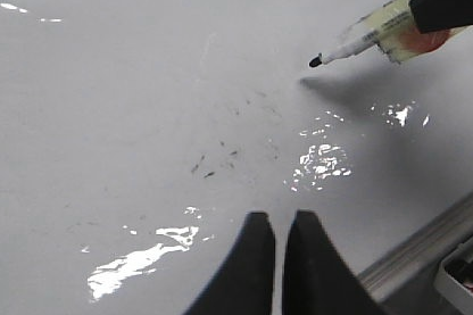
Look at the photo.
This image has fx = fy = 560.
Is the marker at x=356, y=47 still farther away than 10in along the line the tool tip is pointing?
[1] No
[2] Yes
1
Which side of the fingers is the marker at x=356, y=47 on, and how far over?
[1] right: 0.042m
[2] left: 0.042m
1
